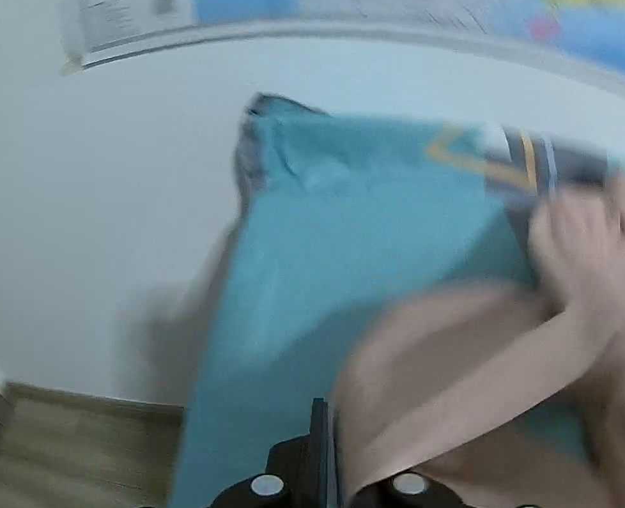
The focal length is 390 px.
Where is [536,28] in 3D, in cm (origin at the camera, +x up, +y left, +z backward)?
(25.3, -23.1, -32.2)

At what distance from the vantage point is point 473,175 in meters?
0.417

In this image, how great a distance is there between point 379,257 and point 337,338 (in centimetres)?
9.2

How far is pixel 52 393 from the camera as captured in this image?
0.990 meters

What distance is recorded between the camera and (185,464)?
0.578 ft

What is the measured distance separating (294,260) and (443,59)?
10.64 inches

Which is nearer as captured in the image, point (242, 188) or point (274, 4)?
point (274, 4)

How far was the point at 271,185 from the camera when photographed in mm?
428

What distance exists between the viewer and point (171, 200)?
0.517m

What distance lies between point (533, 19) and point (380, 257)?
31.4cm

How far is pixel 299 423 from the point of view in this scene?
19.7 cm

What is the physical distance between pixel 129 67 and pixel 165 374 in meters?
0.658

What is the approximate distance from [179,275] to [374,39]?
44.6 cm

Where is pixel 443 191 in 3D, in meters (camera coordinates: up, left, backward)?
(0.069, -0.137, -0.395)

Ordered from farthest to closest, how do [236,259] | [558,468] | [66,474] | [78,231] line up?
1. [66,474]
2. [78,231]
3. [236,259]
4. [558,468]

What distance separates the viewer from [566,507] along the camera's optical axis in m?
0.136

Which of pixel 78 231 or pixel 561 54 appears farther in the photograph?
pixel 78 231

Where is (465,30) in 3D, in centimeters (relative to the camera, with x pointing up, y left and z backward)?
(24.0, -15.2, -34.1)

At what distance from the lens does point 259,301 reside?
0.266 m

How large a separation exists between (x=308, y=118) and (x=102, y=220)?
1.163ft

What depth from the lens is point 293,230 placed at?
13.08 inches

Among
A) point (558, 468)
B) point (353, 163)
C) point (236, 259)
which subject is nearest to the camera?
point (558, 468)

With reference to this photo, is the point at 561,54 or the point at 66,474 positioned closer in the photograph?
the point at 561,54
